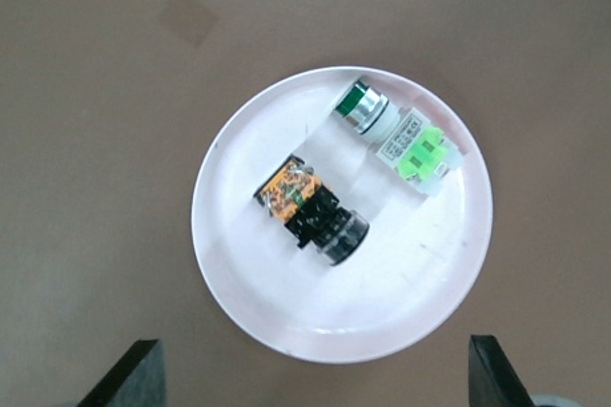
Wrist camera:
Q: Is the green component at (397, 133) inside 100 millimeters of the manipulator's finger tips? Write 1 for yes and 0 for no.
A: 0
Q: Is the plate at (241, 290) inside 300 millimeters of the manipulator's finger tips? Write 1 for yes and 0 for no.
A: 1
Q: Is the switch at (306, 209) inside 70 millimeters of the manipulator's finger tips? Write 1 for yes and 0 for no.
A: 0
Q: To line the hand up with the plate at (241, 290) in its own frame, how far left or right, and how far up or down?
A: left by 59 millimeters; down by 37 millimeters
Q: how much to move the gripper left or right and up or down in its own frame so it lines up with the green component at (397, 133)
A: right by 37 millimeters; up by 62 millimeters
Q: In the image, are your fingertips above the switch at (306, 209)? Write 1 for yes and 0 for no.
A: 0
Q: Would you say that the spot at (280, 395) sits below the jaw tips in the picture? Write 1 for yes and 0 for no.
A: 1
